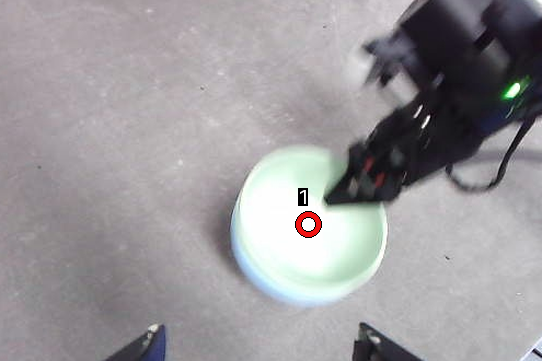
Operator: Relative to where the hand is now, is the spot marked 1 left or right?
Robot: right
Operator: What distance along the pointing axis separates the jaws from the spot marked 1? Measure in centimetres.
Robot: 34.8
